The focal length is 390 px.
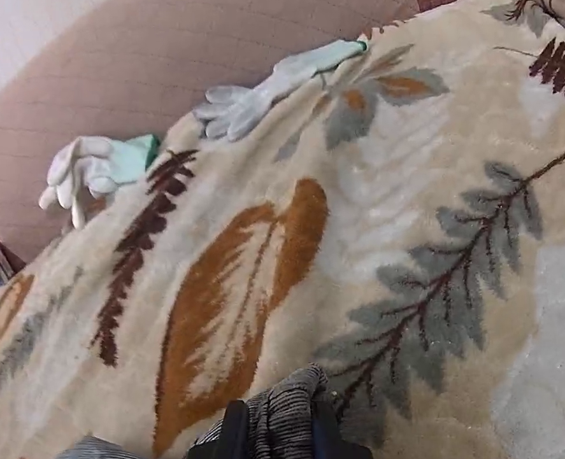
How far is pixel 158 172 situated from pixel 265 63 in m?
0.171

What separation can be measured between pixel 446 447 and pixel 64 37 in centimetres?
56.6

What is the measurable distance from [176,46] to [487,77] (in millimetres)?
316

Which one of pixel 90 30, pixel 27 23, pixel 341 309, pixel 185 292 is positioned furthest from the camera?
pixel 27 23

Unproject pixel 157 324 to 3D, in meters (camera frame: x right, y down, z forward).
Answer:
(-0.080, 0.059, 0.236)

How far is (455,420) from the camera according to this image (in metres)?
0.128

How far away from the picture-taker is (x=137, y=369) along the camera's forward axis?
0.220m

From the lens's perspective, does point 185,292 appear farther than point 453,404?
Yes

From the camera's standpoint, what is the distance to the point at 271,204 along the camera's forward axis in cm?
26.2

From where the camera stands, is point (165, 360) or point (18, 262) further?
point (18, 262)

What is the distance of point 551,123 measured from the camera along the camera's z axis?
19.9cm

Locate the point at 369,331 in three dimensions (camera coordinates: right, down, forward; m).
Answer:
(0.040, 0.046, 0.172)

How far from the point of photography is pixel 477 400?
12.9 centimetres

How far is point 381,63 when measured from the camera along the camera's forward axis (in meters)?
0.324

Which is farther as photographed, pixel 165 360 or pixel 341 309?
pixel 165 360

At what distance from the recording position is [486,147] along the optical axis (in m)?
0.210

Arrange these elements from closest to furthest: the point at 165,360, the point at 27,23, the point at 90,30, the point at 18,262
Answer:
the point at 165,360, the point at 90,30, the point at 18,262, the point at 27,23

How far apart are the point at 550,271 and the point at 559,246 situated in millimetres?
16

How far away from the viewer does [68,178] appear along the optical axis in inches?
15.95

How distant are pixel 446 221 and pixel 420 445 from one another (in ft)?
0.366

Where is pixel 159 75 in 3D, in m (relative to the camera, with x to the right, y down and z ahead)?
(-0.134, -0.179, 0.403)

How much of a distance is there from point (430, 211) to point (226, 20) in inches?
12.92

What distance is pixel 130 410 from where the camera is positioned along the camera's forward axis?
7.93 inches
